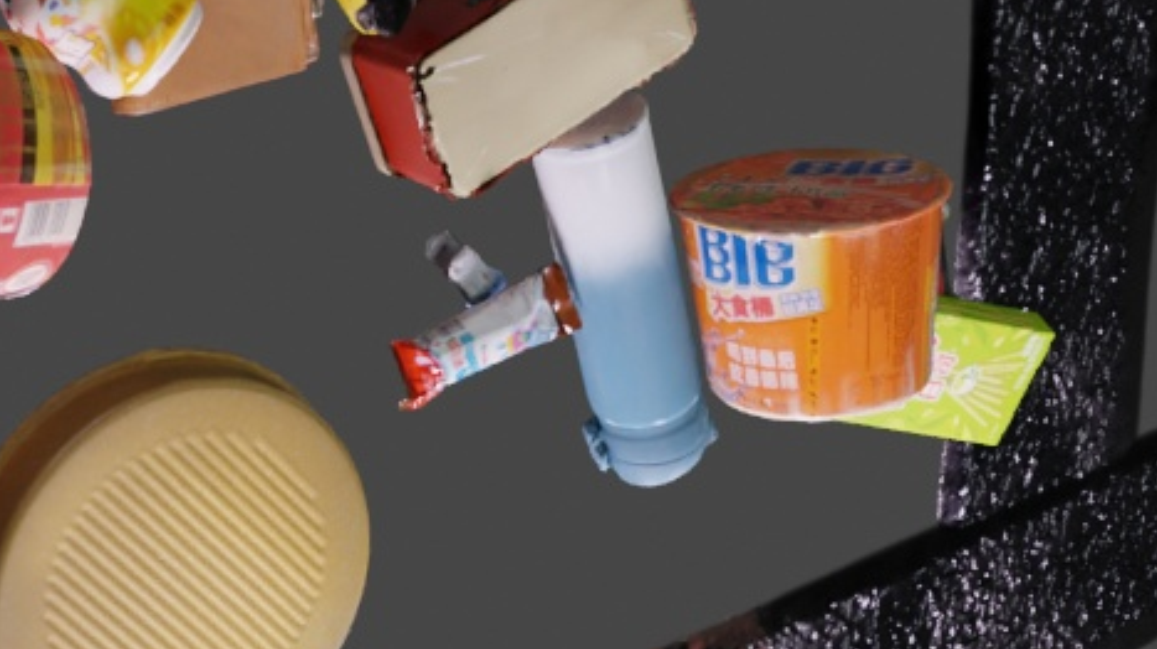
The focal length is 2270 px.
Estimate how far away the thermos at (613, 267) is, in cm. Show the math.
Opposite edges: (590, 118), (663, 485)
Actual size parallel to the image plane ≈ 19.6 cm
Size in pixels = √((663 − 590)² + (485 − 118)²) = 374 px
Depth = focal length × actual size ÷ size in pixels = 2270 × 19.6 ÷ 374 = 119.0 cm
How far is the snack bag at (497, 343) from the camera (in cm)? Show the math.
Opposite edges: (402, 378), (572, 295)
Actual size parallel to the image plane ≈ 9.6 cm
Size in pixels = √((572 − 402)² + (378 − 295)²) = 189 px
Depth = focal length × actual size ÷ size in pixels = 2270 × 9.6 ÷ 189 = 115.3 cm
